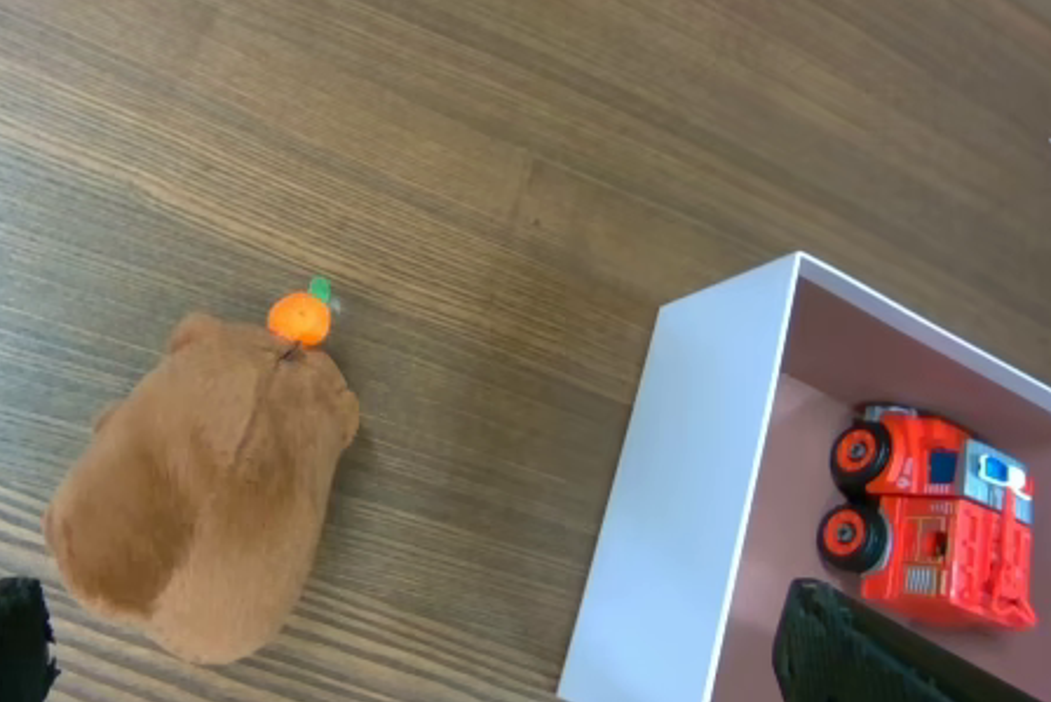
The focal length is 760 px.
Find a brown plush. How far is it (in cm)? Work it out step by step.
Pixel: (188, 508)
Edges: (136, 623), (285, 340)
Apparent span = sqrt((285 - 136)**2 + (623 - 340)**2) = 320 px
Real span ~ 10.0 cm
Distance from the camera = focal length * real span / apparent span = 760 * 10.0 / 320 = 23.8 cm
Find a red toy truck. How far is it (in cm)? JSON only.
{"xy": [927, 531], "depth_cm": 33.7}
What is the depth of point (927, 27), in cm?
49.2
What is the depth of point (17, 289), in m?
0.291
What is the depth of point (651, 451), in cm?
32.8
